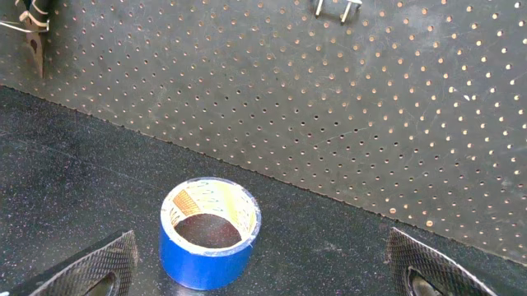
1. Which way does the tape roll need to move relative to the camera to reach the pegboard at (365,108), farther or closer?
Farther.
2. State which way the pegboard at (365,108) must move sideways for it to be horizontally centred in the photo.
Left.
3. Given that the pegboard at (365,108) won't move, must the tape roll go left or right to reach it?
Right.
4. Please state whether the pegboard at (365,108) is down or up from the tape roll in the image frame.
Up.
